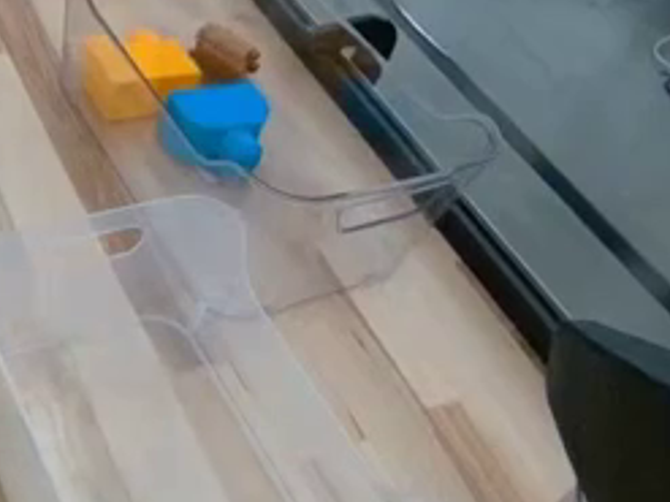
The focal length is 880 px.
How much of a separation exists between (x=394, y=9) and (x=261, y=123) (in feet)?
7.327

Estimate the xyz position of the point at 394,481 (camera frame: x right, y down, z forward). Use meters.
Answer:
(0.027, 0.114, 0.462)

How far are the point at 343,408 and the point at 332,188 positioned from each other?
17.1 cm

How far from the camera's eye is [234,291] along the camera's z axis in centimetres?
47.5

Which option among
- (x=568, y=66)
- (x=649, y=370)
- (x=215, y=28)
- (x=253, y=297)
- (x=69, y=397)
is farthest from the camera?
(x=568, y=66)

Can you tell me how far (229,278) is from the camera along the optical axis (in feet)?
1.536

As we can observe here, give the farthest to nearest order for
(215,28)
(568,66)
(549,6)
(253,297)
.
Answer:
(549,6) > (568,66) > (215,28) > (253,297)

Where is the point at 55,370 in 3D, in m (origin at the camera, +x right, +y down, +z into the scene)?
(-0.137, 0.060, 0.424)

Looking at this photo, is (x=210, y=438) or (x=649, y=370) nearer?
(x=649, y=370)

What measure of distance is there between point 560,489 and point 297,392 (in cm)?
14.7

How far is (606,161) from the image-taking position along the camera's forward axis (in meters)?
2.516

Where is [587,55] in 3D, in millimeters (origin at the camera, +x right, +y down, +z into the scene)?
(757, -606, 2908)

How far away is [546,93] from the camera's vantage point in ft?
8.734

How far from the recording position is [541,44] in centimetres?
284.9

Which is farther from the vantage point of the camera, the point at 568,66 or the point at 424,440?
the point at 568,66

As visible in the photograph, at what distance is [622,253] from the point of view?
225.2cm

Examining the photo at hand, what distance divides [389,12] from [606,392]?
266.4cm

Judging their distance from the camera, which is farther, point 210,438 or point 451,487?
point 451,487

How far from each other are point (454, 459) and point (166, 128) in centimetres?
23.0

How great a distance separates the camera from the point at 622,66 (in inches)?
115.76

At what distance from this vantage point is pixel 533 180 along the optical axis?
91.53 inches

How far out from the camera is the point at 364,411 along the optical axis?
485 mm

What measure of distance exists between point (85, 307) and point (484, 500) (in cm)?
22.4
